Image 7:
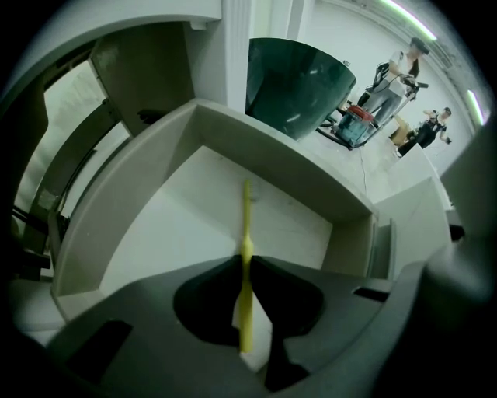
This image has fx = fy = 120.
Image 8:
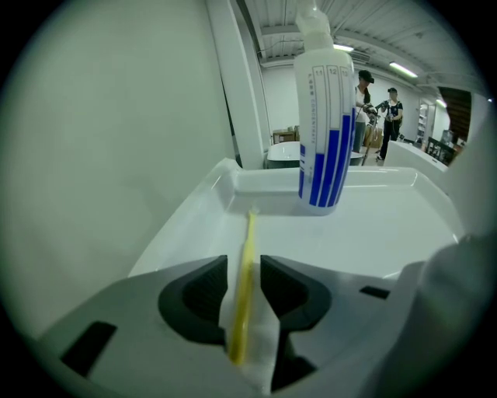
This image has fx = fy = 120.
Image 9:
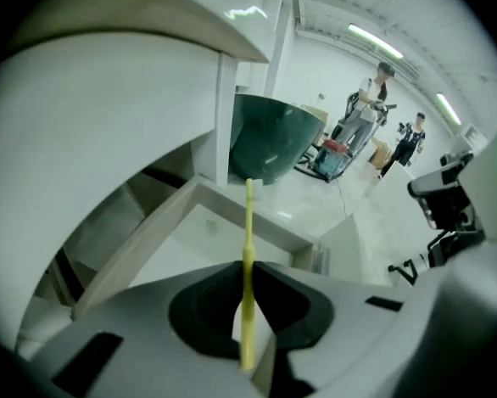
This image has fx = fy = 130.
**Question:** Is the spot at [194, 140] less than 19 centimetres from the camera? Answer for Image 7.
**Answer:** Yes.

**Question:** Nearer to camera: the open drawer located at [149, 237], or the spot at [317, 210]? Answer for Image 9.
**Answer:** Closer: the open drawer located at [149, 237]

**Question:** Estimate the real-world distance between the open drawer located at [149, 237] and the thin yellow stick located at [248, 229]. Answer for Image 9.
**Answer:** Somewhere around 13.3 centimetres.

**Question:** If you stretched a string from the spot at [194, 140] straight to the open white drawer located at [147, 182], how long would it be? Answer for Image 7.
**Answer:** Somewhere around 7.0 centimetres.

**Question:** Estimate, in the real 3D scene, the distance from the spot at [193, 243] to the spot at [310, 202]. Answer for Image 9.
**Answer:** I get 113.0 centimetres.

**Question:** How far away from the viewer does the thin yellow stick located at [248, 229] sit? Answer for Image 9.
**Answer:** Roughly 11.8 centimetres from the viewpoint.

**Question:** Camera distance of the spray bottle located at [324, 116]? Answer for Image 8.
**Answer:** Maybe 8.1 centimetres.

